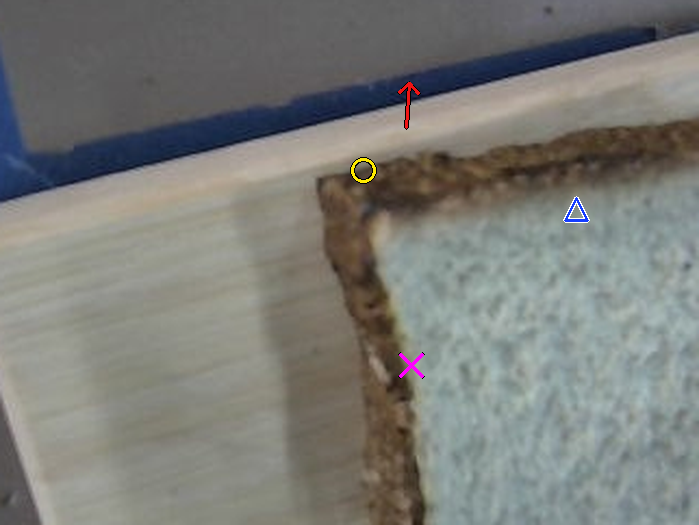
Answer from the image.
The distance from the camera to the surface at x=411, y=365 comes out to 0.136 m.
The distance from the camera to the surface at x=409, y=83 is 0.155 m.
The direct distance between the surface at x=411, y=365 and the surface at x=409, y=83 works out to 0.045 m.
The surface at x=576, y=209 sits 0.138 m from the camera.
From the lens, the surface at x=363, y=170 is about 0.139 m away.
